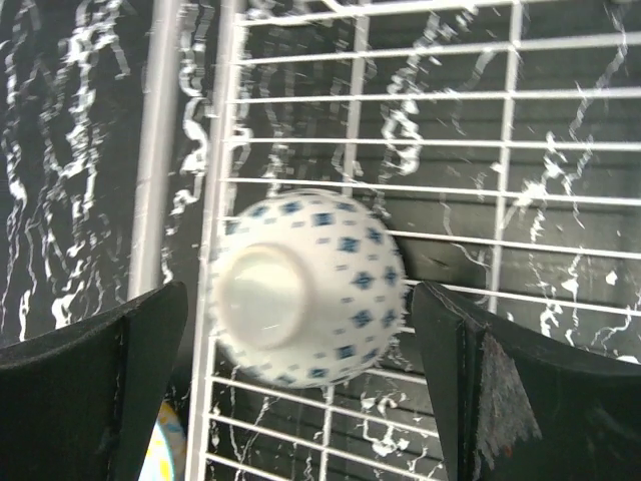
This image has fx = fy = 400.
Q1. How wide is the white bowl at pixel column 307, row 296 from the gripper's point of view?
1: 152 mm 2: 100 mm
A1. 2: 100 mm

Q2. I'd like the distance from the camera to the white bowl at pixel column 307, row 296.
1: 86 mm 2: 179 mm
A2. 2: 179 mm

